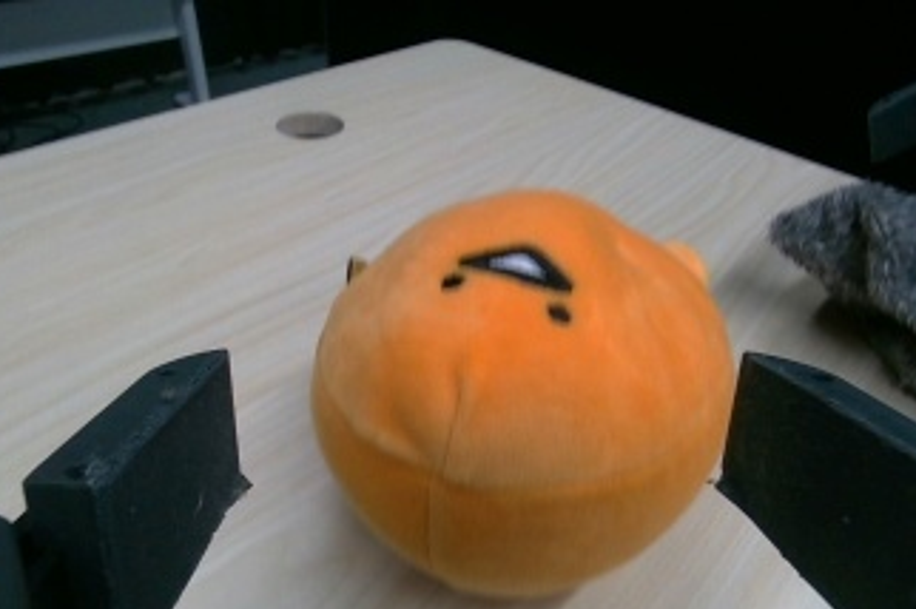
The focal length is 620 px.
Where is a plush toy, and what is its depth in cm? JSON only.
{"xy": [522, 371], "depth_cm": 13.7}
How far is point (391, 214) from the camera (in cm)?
36.9
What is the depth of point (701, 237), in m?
0.369
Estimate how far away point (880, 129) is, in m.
0.252
